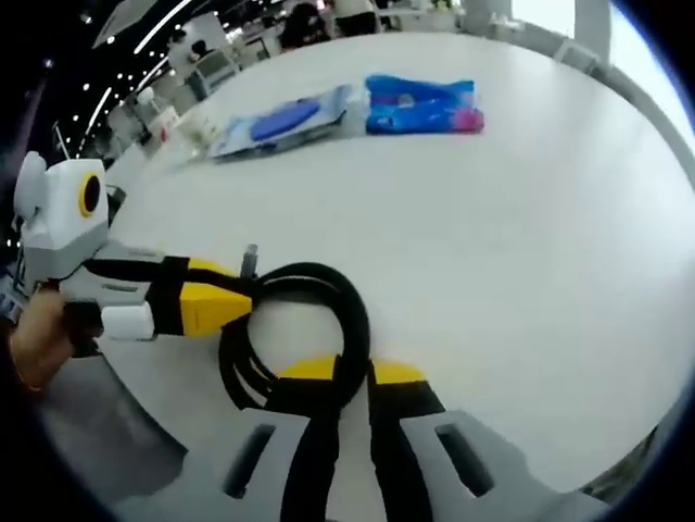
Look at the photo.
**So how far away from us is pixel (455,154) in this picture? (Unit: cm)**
Estimated at 17.9 centimeters.

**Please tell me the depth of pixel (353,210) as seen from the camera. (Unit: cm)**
Looks like 17.2 centimeters.

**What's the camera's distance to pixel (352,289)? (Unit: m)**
0.133 meters from the camera.

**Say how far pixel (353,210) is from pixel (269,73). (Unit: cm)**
They're about 66.6 centimeters apart.

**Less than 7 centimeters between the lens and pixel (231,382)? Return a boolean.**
false

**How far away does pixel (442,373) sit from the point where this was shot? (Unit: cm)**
It's 10.9 centimeters away.

